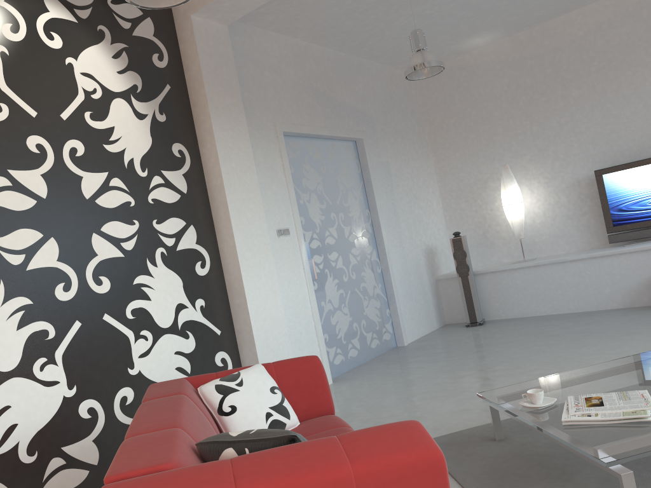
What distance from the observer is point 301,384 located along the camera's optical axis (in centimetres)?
302

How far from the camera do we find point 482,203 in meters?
7.66

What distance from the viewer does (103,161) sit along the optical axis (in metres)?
3.88

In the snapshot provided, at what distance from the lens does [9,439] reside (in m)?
3.13

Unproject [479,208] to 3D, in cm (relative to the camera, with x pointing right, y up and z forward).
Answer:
(210, 48, 769)

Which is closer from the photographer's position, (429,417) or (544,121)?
(429,417)

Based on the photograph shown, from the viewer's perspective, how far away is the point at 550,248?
718 centimetres

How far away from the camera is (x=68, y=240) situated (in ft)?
11.8

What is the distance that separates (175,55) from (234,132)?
30.2 inches

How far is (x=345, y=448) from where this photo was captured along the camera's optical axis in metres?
1.56

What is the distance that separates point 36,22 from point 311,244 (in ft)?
9.91

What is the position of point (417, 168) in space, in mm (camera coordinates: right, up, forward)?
(1239, 1024, 7602)

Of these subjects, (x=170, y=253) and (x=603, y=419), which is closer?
(x=603, y=419)

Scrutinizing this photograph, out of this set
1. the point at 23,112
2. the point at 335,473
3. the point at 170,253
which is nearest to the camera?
the point at 335,473

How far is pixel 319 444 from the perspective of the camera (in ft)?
5.21

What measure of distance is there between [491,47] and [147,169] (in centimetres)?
515

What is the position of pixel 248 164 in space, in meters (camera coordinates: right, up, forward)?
(-0.64, 0.67, 4.73)

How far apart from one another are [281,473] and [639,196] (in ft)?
20.2

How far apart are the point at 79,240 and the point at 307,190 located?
2602 mm

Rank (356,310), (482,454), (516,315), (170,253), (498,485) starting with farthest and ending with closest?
1. (516,315)
2. (356,310)
3. (170,253)
4. (482,454)
5. (498,485)

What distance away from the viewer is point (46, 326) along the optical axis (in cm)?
339

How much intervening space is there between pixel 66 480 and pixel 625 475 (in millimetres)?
2973

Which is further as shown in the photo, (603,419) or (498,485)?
(498,485)
